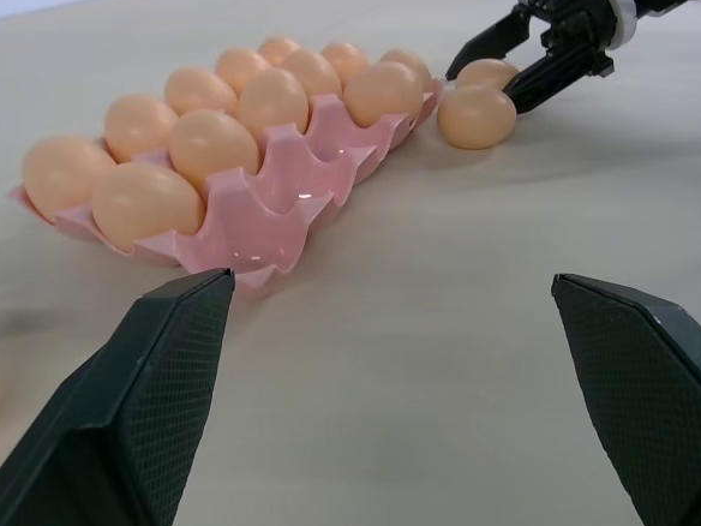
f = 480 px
What is the distance between the camera and the surface at (118, 413), in centimeters? Just the number.
Answer:
5.8
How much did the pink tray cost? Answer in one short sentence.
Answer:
I can't tell the tray's price from the photo.
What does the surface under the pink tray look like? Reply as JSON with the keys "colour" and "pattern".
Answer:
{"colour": "off-white", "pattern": "plain"}
distance from camera to the carton at (277, 211), in centimeters? Just the number.
Answer:
20.0
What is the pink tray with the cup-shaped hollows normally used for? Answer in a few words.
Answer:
Holding and storing eggs
What's the depth to the surface at (58, 306), in centimeters? Just the number.
Answer:
20.0
